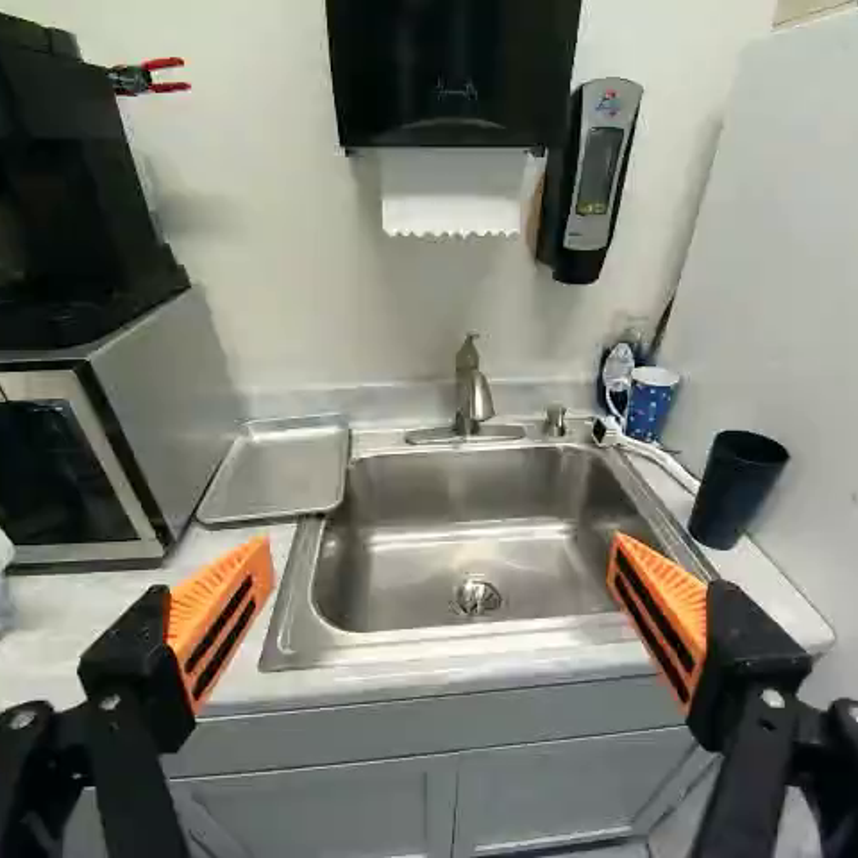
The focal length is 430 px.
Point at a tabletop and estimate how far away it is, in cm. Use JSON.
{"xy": [70, 631], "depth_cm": 54.4}
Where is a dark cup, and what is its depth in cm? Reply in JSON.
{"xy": [739, 488], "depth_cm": 59.2}
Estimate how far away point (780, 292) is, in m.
0.600
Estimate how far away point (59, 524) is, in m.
0.564
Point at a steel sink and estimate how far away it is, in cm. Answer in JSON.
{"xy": [299, 606], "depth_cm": 58.1}
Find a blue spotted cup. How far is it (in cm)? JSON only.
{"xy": [649, 406], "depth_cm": 83.8}
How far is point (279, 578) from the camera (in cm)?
61.9
